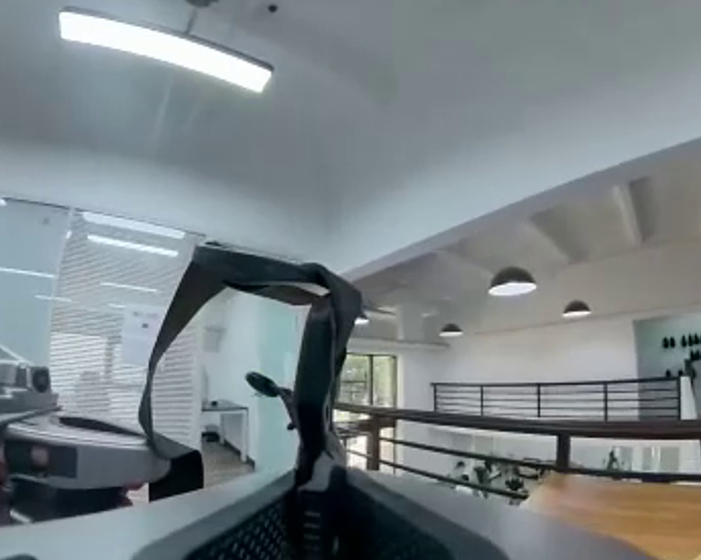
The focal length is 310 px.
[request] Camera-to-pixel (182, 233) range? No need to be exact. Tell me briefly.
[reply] The camera is 2.5 metres from pixel (182, 233).
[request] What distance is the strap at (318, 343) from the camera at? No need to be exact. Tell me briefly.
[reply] Somewhere near 0.1 metres.
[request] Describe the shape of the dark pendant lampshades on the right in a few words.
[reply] Rounded domes
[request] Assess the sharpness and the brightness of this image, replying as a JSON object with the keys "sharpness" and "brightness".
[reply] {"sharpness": "somewhat soft and blurry", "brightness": "well lit"}
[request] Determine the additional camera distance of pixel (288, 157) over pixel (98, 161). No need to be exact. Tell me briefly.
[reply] It's 1.0 metres farther away.
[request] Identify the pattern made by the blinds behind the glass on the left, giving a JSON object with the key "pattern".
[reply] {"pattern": "thin horizontal stripes"}
